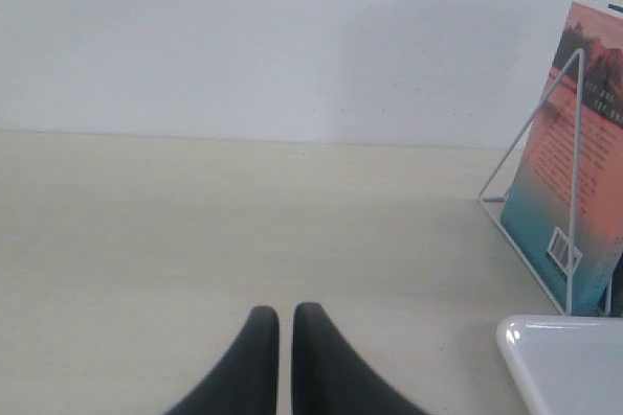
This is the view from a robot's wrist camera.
How far is the fingertip position from the red-and-teal cover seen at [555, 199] (mm)? Just the number. 399
